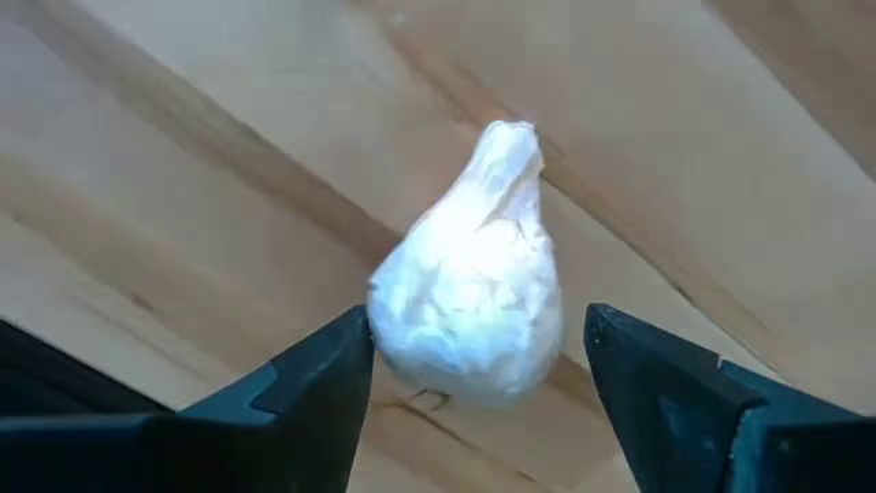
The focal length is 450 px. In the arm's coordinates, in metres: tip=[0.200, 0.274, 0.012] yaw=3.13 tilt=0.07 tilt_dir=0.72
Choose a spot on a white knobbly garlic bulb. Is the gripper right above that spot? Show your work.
White knobbly garlic bulb: at (463, 295)
Spot straight below the gripper: (490, 323)
Offset right in the image ≈ -0.006 m
Offset up in the image ≈ 0.015 m
Image right, in the arm's axes = (cos(yaw), sin(yaw)) = (cos(3.13), sin(3.13)) = (-1.000, 0.012)
Image up, in the arm's axes = (-sin(yaw), cos(yaw)) = (-0.012, -1.000)
Move = offset right × image right + offset up × image up = -0.006 × (-1.000, 0.012) + 0.015 × (-0.012, -1.000) = (0.006, -0.015) m
New position = tip + move = (0.200, 0.274) + (0.006, -0.015) = (0.206, 0.259) m
Length of the move = √(0.006² + (-0.015)²) = 0.016 m
Lined up (within 0.02 m)? 0.016 < 0.02, so yes
